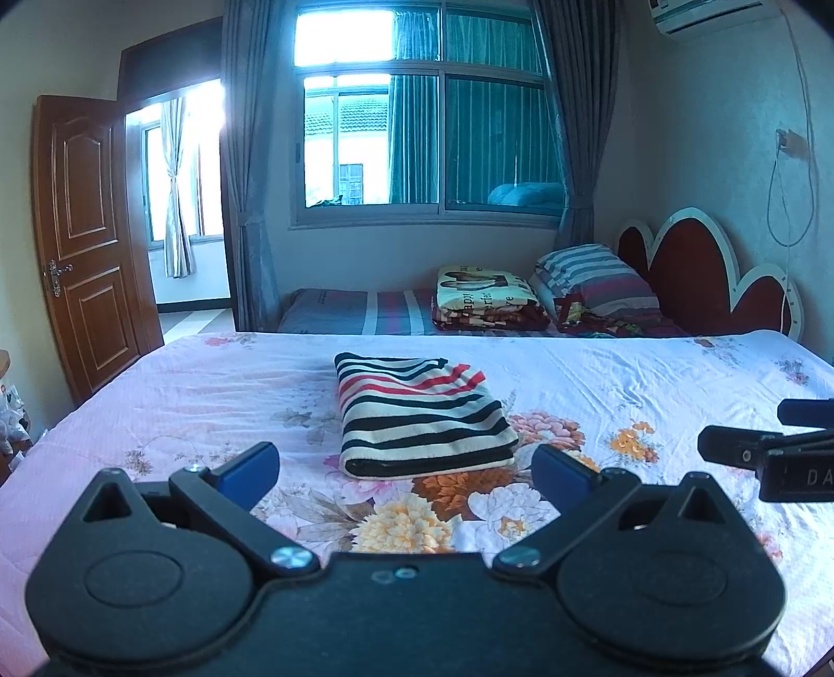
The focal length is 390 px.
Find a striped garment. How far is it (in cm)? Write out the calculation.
Pixel: (412, 417)
Edge pixels: (342, 417), (501, 408)
Apparent size = √((501 - 342)² + (417 - 408)²) = 159 px
True size ≈ 19.2 cm
Depth = focal length · true size / apparent size = 390 · 19.2 / 159 = 47.1 cm
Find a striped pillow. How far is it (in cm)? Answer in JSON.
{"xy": [612, 290], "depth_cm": 158.0}
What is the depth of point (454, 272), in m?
2.063
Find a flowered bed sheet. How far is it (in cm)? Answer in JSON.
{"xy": [626, 403], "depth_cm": 54.7}
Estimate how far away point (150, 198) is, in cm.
325.6
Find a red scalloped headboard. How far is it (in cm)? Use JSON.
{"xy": [690, 266], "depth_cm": 149.7}
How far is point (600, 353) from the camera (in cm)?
74.2
